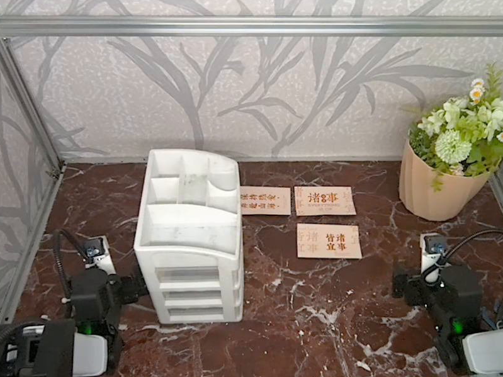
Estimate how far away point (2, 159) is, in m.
1.043
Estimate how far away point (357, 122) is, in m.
1.192
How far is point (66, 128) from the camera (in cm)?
118.7
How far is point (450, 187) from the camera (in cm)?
97.5
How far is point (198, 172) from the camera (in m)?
0.922
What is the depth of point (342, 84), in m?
1.103
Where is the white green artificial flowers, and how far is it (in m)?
(470, 135), 0.842 m
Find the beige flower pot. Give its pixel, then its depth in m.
(419, 197), 1.039 m
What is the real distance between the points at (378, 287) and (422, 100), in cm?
47.9
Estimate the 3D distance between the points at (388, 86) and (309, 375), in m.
0.685
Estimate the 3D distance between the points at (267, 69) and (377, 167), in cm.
39.2
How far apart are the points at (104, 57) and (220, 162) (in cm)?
38.7
